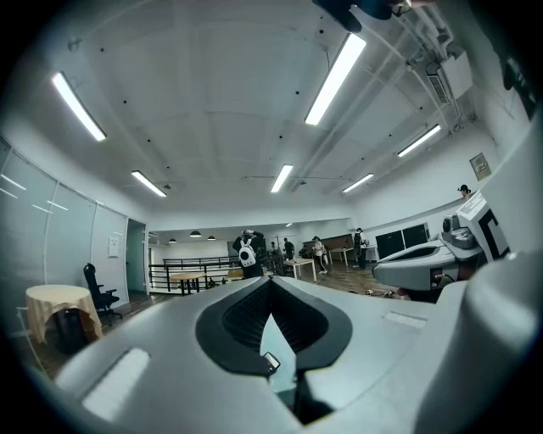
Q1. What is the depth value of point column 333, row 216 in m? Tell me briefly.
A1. Depth: 4.96 metres.

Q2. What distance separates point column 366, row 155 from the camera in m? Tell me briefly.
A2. Around 2.89 metres.

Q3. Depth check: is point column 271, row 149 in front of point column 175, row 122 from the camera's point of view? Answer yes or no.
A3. No.

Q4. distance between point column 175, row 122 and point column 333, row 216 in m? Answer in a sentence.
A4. It comes to 5.73 metres.

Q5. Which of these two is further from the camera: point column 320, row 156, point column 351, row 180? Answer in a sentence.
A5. Point column 351, row 180, it's more distant.

